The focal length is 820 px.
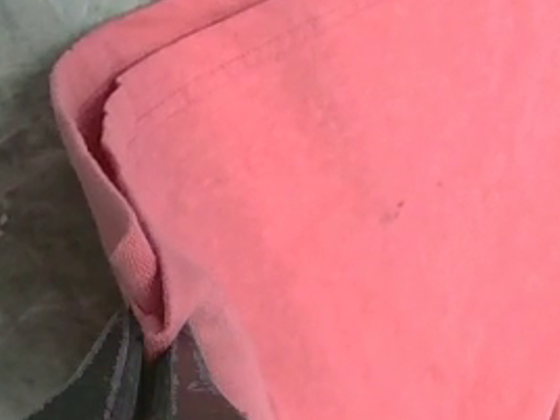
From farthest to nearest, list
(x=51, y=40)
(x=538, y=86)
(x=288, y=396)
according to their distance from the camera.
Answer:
(x=538, y=86) > (x=288, y=396) > (x=51, y=40)

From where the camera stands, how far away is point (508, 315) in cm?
38.4

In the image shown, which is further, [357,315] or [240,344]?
[357,315]

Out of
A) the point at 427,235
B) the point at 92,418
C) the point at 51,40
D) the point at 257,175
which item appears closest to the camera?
the point at 92,418

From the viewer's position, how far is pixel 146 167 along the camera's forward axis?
0.247 m

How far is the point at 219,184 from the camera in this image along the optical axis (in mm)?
271

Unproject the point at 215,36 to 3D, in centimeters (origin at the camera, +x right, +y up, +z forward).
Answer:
(-2.1, 5.5, 26.1)

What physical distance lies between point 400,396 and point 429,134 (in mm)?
111

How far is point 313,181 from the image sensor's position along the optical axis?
11.76 inches

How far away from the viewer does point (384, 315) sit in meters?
0.336

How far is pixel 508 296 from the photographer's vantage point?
382 millimetres

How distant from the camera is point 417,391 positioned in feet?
1.164

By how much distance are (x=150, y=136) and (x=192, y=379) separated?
0.493ft

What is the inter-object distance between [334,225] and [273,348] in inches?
2.01

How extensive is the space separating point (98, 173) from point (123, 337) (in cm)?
7.5

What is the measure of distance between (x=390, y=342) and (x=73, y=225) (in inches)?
5.91

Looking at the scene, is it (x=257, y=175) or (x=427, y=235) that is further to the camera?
(x=427, y=235)

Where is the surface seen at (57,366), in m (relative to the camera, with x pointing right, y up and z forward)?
(-0.072, -0.051, 0.258)

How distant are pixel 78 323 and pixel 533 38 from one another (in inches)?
8.94

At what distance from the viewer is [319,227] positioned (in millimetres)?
305

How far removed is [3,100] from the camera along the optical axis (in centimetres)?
22.8

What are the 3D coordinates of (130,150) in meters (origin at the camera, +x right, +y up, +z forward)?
(-0.045, 0.018, 0.240)
